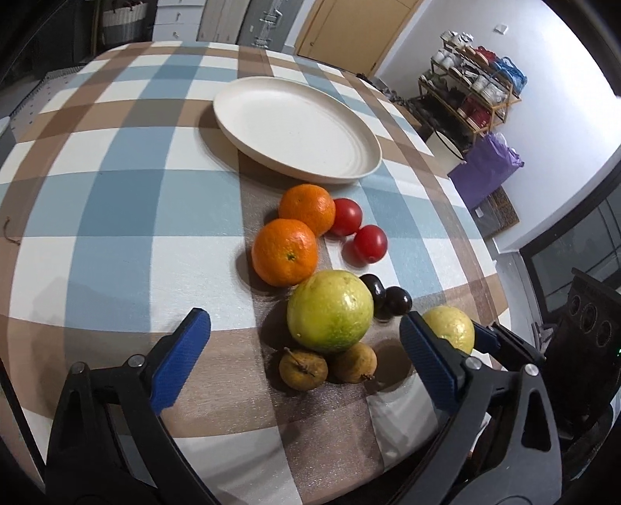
If the large green-yellow fruit at (330,307) tows the yellow-green fruit at (449,323) behind it, which way is the pair heading in the image, right or left?
Answer:
left
To correct an aim that landed on the yellow-green fruit at (449,323) when the large green-yellow fruit at (330,307) was the target, which way in the image should it move, left or right?
Answer:
left
